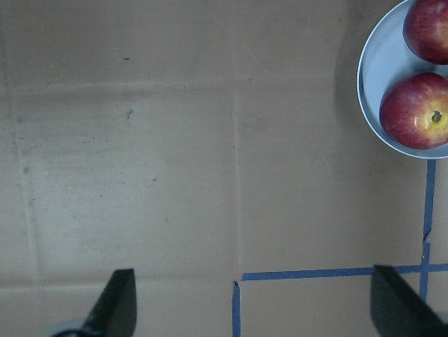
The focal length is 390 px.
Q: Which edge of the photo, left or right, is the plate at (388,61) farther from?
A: left
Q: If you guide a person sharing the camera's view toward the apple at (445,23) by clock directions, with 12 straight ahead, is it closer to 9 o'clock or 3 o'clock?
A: 3 o'clock
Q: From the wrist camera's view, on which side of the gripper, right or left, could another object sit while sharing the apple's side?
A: right
